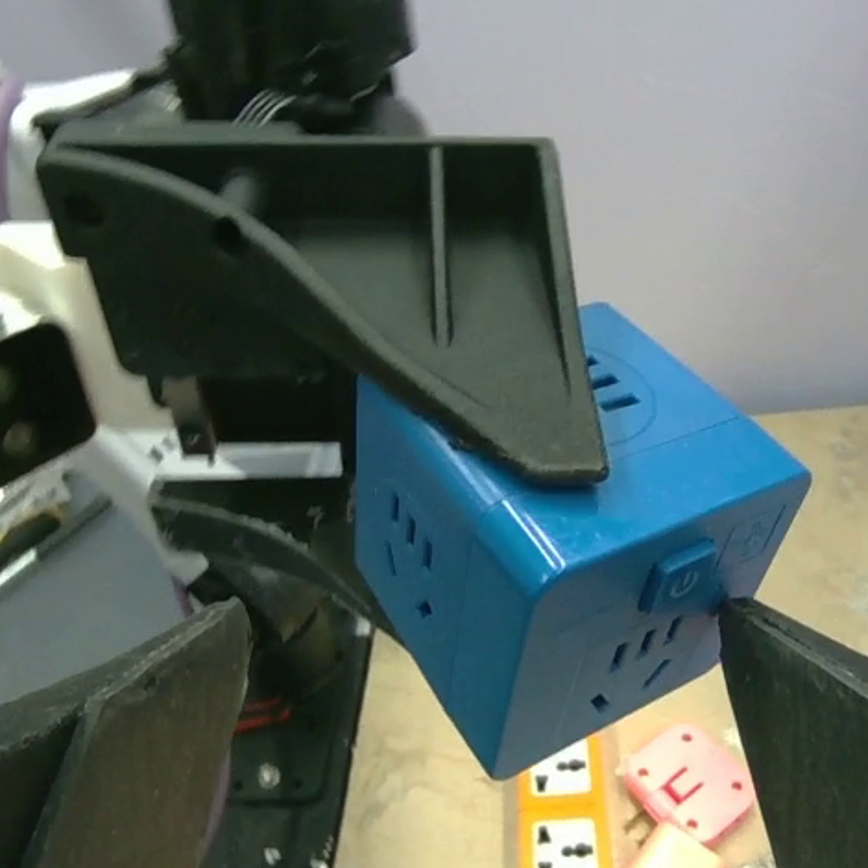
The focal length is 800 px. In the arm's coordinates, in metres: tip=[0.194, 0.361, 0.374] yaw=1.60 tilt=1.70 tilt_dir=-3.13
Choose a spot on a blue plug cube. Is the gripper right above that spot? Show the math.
Blue plug cube: pixel (553, 590)
Spot straight below the gripper: (484, 596)
Offset right in the image ~ 0.012 m
Offset up in the image ~ -0.023 m
Image right, in the arm's axes = (cos(yaw), sin(yaw)) = (cos(1.60), sin(1.60)) = (-0.029, 1.000)
Image up, in the arm's axes = (-sin(yaw), cos(yaw)) = (-1.000, -0.029)
Move = offset right * image right + offset up * image up = 0.012 * (-0.029, 1.000) + (-0.023) * (-1.000, -0.029) = (0.023, 0.013) m
Target = tip + move = (0.194, 0.361) + (0.023, 0.013) = (0.217, 0.374) m
Distance to move = sqrt(0.023**2 + 0.013**2) = 0.026 m
Lined up (within 0.02 m)? 0.026 >= 0.02, so no
